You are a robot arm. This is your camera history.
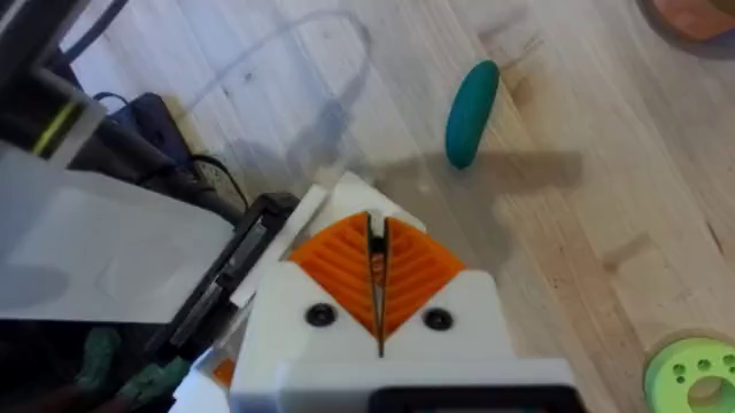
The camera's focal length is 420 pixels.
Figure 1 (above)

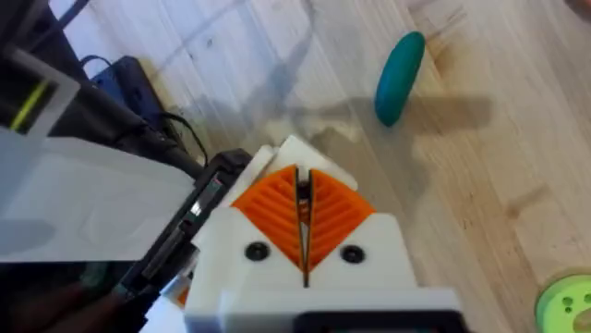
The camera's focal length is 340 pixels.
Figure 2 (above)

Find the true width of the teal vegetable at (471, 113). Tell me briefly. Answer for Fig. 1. Just about 3.1 cm.
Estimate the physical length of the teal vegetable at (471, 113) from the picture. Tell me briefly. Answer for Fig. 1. Probably 8.9 cm.
